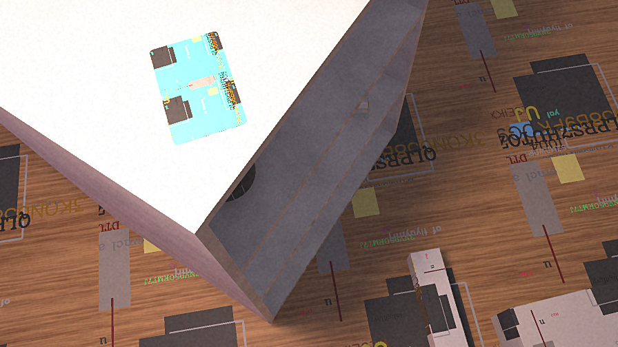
i need the depth for the spot at 63,252 About 0.821 m
Which one is deeper in the image, the card located at 196,88 or the spot at 579,338? The spot at 579,338
Which is farther from the spot the photo was taken from, the spot at 307,73 or the spot at 83,196? The spot at 83,196
How far does the spot at 131,142 lie from the point of view of this shot? About 0.365 m
